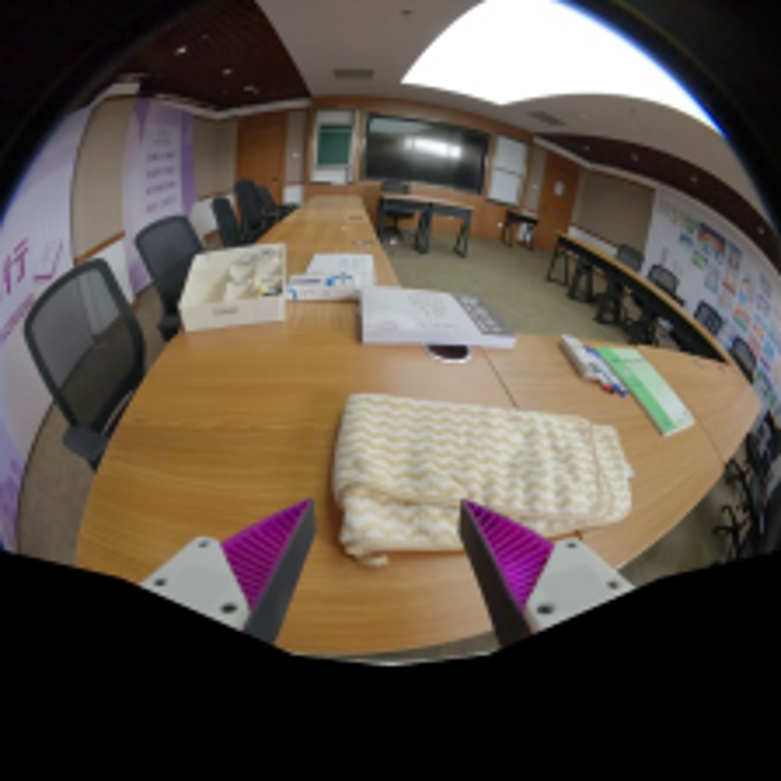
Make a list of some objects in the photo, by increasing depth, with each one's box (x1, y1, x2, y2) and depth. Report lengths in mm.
1. folded striped towel: [335, 394, 631, 565]; 289 mm
2. white storage box: [178, 244, 286, 331]; 525 mm
3. white book: [359, 286, 516, 349]; 539 mm
4. black office chair: [136, 216, 206, 342]; 989 mm
5. black office chair: [213, 195, 251, 248]; 1474 mm
6. black office chair: [234, 178, 275, 244]; 2040 mm
7. black office chair: [568, 255, 596, 303]; 3124 mm
8. black office chair: [596, 244, 645, 324]; 3159 mm
9. black office chair: [380, 181, 415, 241]; 4066 mm
10. black television screen: [363, 115, 488, 192]; 4234 mm

